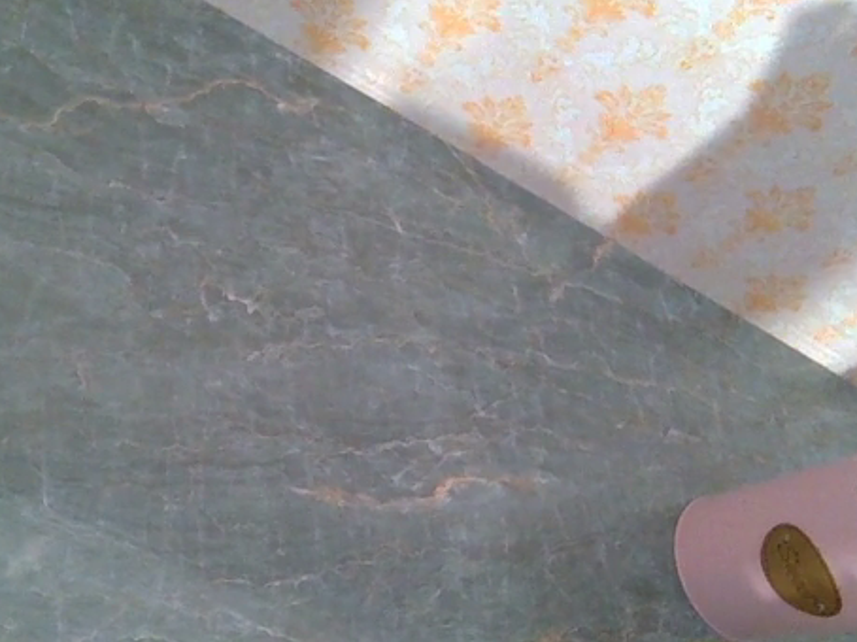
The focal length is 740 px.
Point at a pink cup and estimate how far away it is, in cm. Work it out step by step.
Position in the image: (812, 550)
Opposite edges: (787, 475), (827, 633)
Size in pixels = √((827 - 787)² + (633 - 475)²) = 163 px
True size ≈ 9.7 cm
Distance = focal length · true size / size in pixels = 740 · 9.7 / 163 = 44.0 cm
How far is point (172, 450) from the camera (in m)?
0.40
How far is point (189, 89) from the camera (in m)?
0.49
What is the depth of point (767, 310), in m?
0.64
